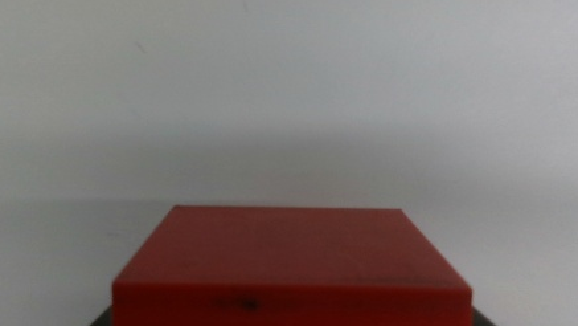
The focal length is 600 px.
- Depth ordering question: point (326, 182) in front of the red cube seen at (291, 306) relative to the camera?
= No
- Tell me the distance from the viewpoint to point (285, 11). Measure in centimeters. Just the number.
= 17.5
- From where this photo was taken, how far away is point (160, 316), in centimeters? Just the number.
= 8.6
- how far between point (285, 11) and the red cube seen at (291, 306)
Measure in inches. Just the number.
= 4.3
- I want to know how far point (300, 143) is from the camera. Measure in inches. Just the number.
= 7.1
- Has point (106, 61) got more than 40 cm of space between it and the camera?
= No
